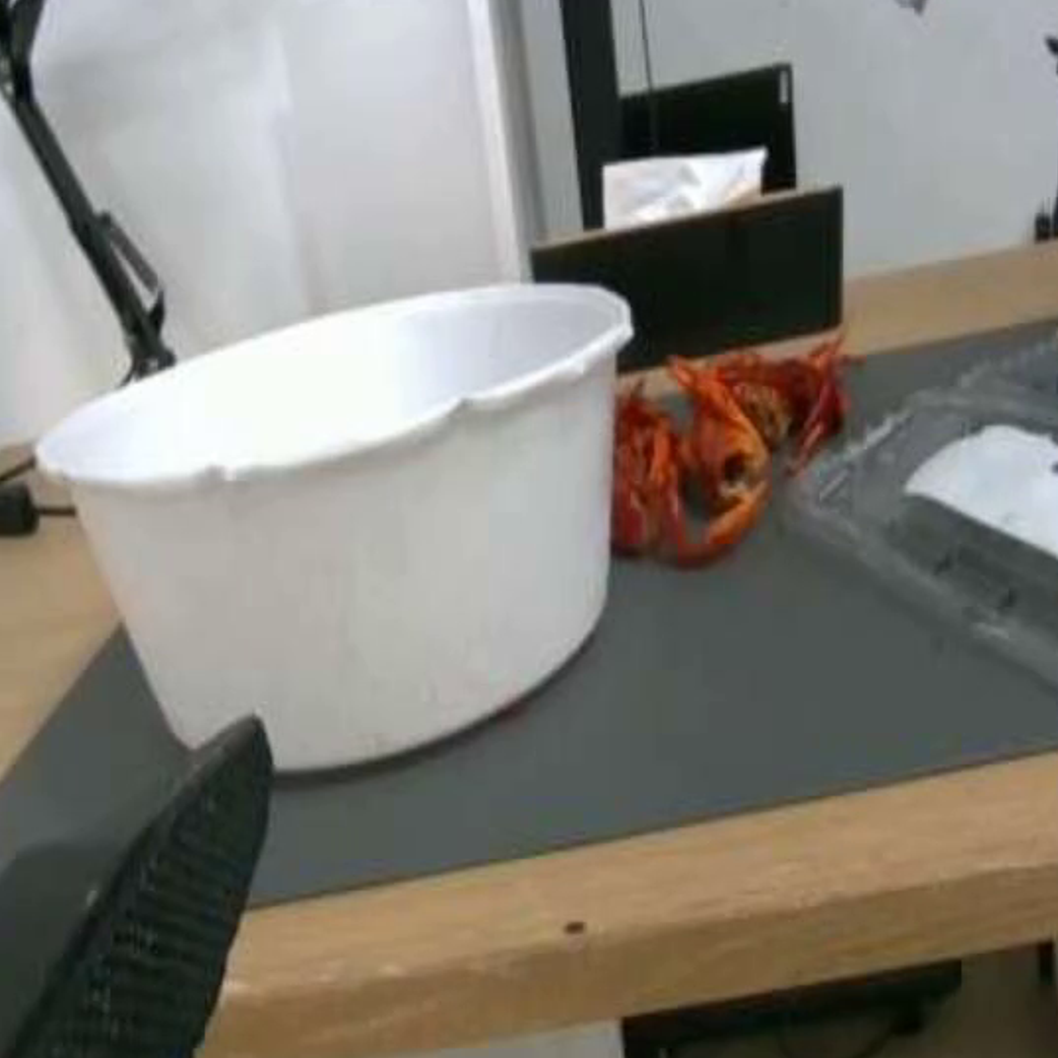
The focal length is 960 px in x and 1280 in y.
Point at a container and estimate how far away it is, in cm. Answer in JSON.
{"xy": [343, 517], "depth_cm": 28.8}
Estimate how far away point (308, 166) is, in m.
0.793
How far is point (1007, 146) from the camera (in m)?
2.770
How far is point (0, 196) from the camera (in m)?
0.818
